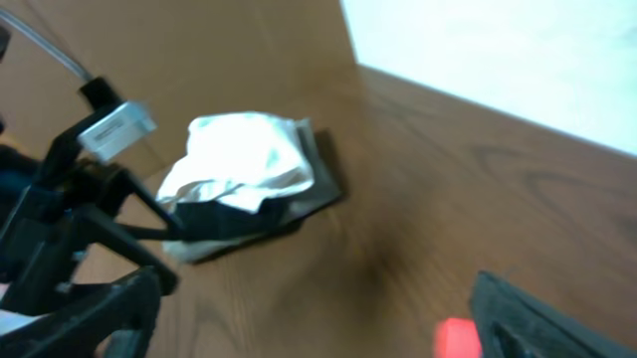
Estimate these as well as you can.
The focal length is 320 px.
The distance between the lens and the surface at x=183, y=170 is 505 mm.
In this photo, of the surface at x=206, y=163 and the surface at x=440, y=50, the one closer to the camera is the surface at x=206, y=163.
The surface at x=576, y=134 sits 437 mm from the camera.
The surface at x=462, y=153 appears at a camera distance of 496 mm.
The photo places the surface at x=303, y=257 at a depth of 453 mm.
